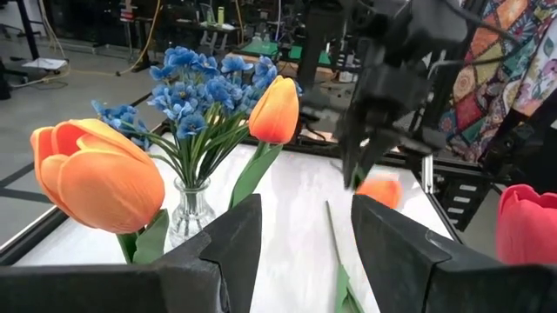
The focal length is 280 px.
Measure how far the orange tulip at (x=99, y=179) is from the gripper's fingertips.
It measures 7.1 centimetres.

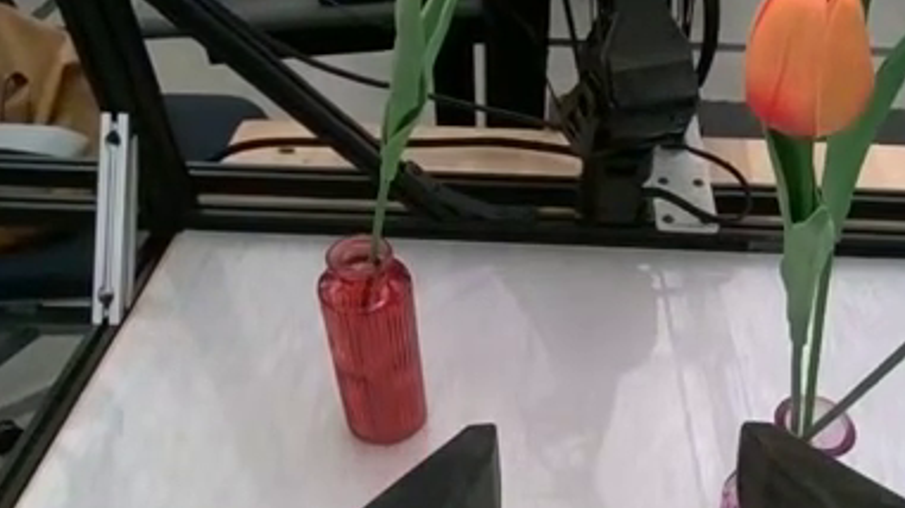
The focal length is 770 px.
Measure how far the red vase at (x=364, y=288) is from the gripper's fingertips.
It measures 32.4 centimetres.

